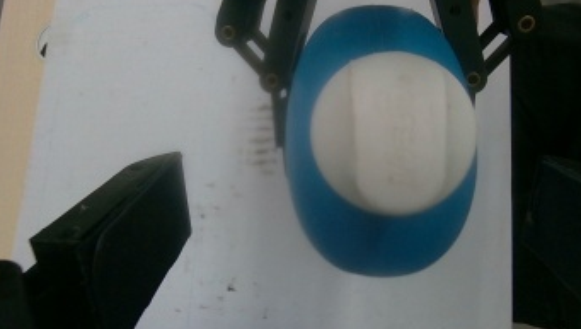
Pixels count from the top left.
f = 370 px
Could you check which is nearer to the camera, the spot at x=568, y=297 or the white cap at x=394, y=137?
I'd say the white cap at x=394, y=137.
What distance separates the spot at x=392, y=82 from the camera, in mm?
67 millimeters or so.
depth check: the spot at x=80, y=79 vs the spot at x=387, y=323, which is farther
It would be the spot at x=80, y=79.
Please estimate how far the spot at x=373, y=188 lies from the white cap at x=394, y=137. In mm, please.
About 10 millimeters, straight-line.
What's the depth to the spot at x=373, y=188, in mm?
About 68 millimeters.
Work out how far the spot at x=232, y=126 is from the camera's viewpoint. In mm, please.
It's 385 millimeters away.
